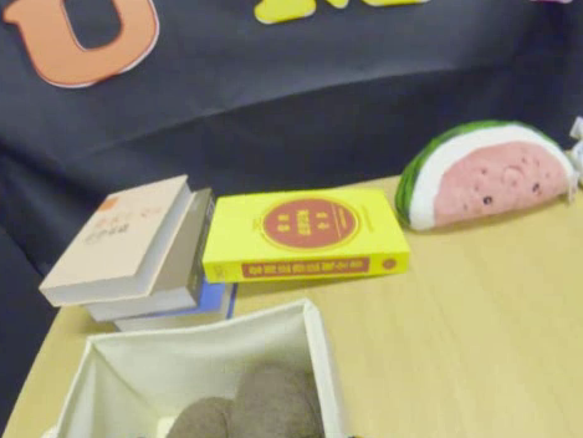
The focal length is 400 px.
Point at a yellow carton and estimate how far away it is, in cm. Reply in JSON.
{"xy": [313, 234], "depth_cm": 51.8}
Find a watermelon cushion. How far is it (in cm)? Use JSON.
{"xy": [490, 168], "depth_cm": 47.8}
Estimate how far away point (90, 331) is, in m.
0.554
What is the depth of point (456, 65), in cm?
64.4
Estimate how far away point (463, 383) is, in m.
0.340
